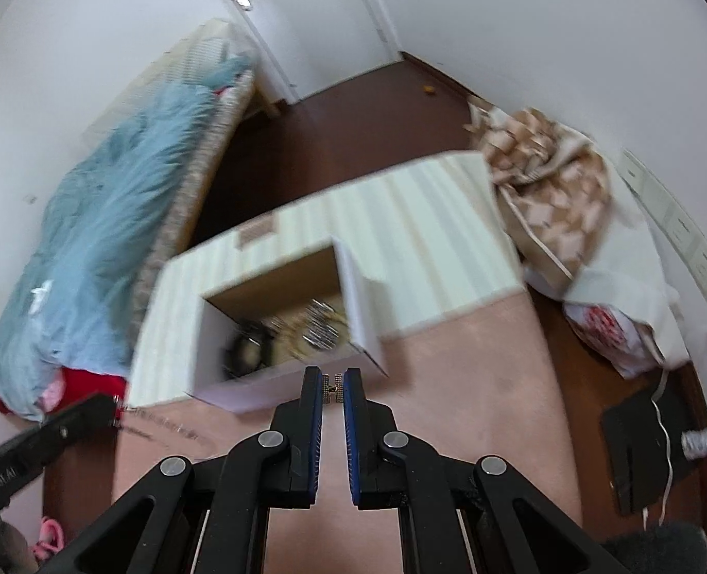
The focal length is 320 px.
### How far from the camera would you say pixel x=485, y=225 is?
about 0.326 m

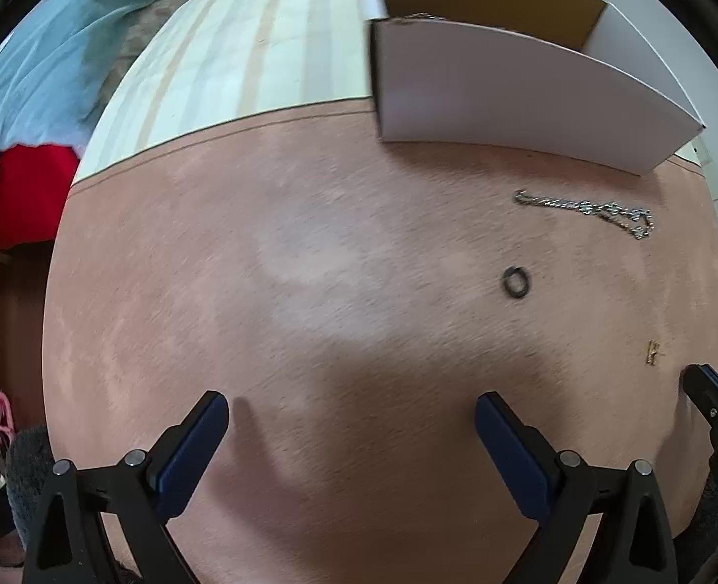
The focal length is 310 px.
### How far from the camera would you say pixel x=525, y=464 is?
about 0.066 m

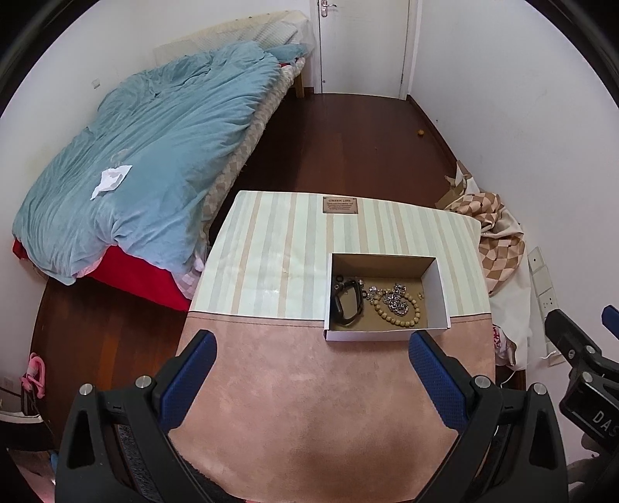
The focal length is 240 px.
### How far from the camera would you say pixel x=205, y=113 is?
about 0.549 m

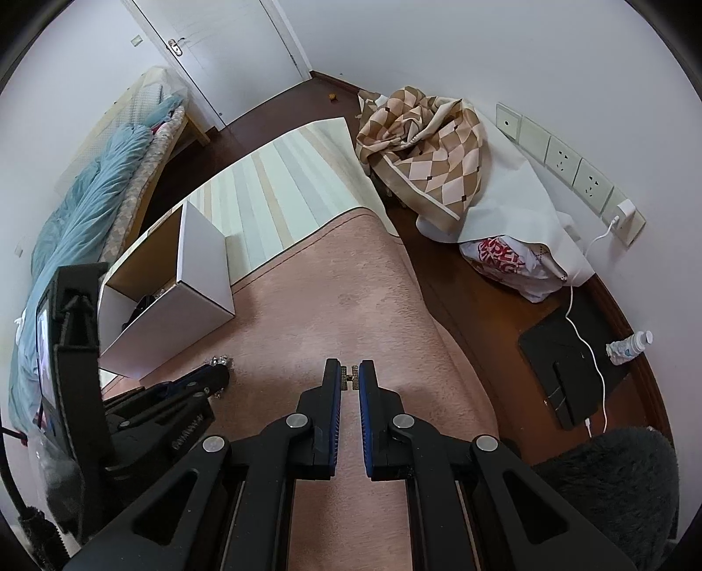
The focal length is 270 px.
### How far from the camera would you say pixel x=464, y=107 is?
about 0.463 m

